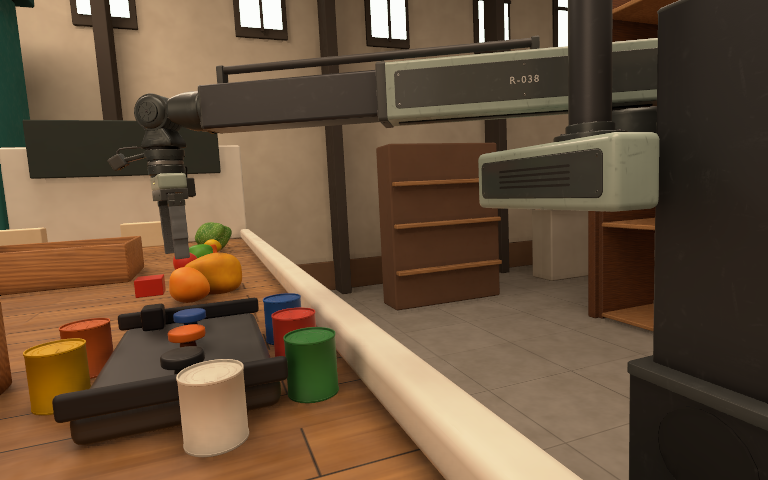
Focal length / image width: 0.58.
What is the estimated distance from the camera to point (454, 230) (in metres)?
4.526

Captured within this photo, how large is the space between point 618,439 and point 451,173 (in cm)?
291.3

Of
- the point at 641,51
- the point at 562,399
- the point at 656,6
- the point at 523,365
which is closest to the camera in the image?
the point at 641,51

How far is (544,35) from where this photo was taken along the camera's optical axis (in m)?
6.329

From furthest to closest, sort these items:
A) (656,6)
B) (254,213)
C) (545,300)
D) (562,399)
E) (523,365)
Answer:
(254,213)
(545,300)
(656,6)
(523,365)
(562,399)

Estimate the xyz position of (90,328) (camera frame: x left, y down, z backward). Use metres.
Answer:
(0.508, 0.153, -0.781)

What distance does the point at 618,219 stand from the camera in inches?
148.22

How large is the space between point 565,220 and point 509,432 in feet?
17.511

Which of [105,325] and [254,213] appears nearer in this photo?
[105,325]

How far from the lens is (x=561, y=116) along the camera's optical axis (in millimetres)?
6550

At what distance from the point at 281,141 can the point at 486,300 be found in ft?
9.436

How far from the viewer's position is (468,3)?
586.6cm

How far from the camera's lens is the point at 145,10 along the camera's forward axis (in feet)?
15.005

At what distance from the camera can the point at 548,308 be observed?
13.787 ft

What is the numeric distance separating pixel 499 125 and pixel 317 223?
8.638 feet

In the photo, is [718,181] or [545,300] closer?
[718,181]

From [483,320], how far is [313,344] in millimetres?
3467

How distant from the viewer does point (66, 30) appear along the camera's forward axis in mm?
4352

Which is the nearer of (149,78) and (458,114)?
(458,114)

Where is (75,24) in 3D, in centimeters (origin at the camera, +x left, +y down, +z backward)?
(297.0, -207.5, -434.4)

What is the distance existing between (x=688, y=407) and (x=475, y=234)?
4.144m

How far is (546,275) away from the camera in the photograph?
213.35 inches

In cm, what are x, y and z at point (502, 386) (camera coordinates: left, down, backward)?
(-68.8, 85.0, -262.0)
